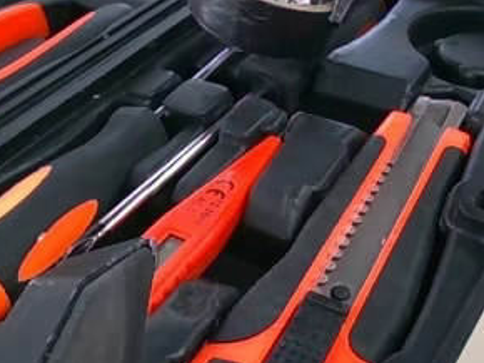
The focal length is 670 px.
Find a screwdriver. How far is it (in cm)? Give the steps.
Location: (42, 216)
Edges: (17, 184), (76, 243)
Span in pixels = √((76 - 17)² + (243 - 184)²) = 83 px
Physical span ≈ 2.3 cm
Distance from the camera = focal length · physical span / span in pixels = 670 · 2.3 / 83 = 18.6 cm
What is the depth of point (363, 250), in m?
0.170
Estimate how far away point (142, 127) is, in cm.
20.5
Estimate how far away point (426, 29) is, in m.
0.262
